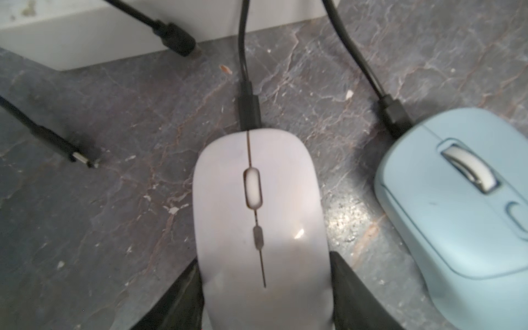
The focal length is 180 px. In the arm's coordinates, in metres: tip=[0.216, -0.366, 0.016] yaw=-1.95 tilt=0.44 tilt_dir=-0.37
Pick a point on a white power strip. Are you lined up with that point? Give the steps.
White power strip: pixel (66, 35)
Spot straight below the gripper: (266, 259)
Offset right in the image ≈ -0.082 m
Offset up in the image ≈ 0.100 m
Image right, in the arm's axes = (cos(yaw), sin(yaw)) = (cos(-1.95), sin(-1.95)) = (-0.370, -0.929)
Image up, in the arm's axes = (-sin(yaw), cos(yaw)) = (0.929, -0.370)
Move = offset right × image right + offset up × image up = -0.082 × (-0.370, -0.929) + 0.100 × (0.929, -0.370) = (0.123, 0.039) m
Goal = tip + move = (0.216, -0.366) + (0.123, 0.039) = (0.339, -0.327) m
Distance to move = √(0.123² + 0.039²) = 0.129 m
Lined up (within 0.02 m)? 0.129 ≥ 0.02, so no
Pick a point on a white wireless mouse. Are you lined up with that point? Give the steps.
White wireless mouse: pixel (239, 228)
Spot straight below the gripper: (266, 259)
Offset right in the image ≈ -0.011 m
Offset up in the image ≈ 0.026 m
Image right, in the arm's axes = (cos(yaw), sin(yaw)) = (cos(-1.95), sin(-1.95)) = (-0.370, -0.929)
Image up, in the arm's axes = (-sin(yaw), cos(yaw)) = (0.929, -0.370)
Move = offset right × image right + offset up × image up = -0.011 × (-0.370, -0.929) + 0.026 × (0.929, -0.370) = (0.028, 0.001) m
Goal = tip + move = (0.216, -0.366) + (0.028, 0.001) = (0.244, -0.365) m
Distance to move = √(0.028² + 0.001²) = 0.028 m
Lined up (within 0.02 m)? 0.028 ≥ 0.02, so no
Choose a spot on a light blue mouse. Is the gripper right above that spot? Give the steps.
Light blue mouse: pixel (451, 181)
Spot straight below the gripper: (266, 259)
Offset right in the image ≈ 0.072 m
Offset up in the image ≈ 0.044 m
Image right, in the arm's axes = (cos(yaw), sin(yaw)) = (cos(-1.95), sin(-1.95)) = (-0.370, -0.929)
Image up, in the arm's axes = (-sin(yaw), cos(yaw)) = (0.929, -0.370)
Move = offset right × image right + offset up × image up = 0.072 × (-0.370, -0.929) + 0.044 × (0.929, -0.370) = (0.014, -0.083) m
Goal = tip + move = (0.216, -0.366) + (0.014, -0.083) = (0.230, -0.449) m
Distance to move = √(0.014² + (-0.083)²) = 0.084 m
Lined up (within 0.02 m)? 0.084 ≥ 0.02, so no
